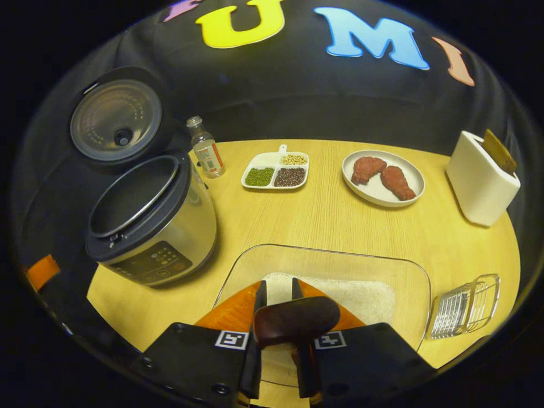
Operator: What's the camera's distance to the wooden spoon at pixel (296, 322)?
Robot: The distance between the camera and the wooden spoon at pixel (296, 322) comes out to 6.5 cm.
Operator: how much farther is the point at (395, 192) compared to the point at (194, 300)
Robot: Seen from the camera, the point at (395, 192) lies further off than the point at (194, 300) by about 8.6 cm.
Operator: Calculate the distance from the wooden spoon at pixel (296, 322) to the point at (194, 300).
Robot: The real-world distance between the wooden spoon at pixel (296, 322) and the point at (194, 300) is approximately 25.6 cm.
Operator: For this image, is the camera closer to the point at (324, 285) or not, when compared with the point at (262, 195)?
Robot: Yes.
